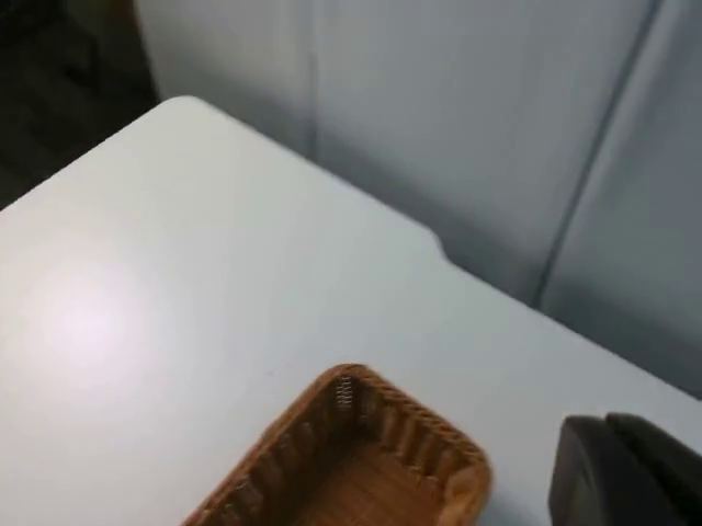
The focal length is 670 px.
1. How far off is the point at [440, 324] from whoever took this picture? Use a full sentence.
The point at [440, 324] is at a depth of 30.9 in.
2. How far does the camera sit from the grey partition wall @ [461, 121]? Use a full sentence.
Along the camera's viewing axis, the grey partition wall @ [461, 121] is 30.4 in out.
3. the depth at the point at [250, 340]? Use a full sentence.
Looking through the camera, the point at [250, 340] is about 30.5 in away.
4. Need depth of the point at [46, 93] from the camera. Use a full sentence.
The point at [46, 93] appears at a camera distance of 95.2 in.
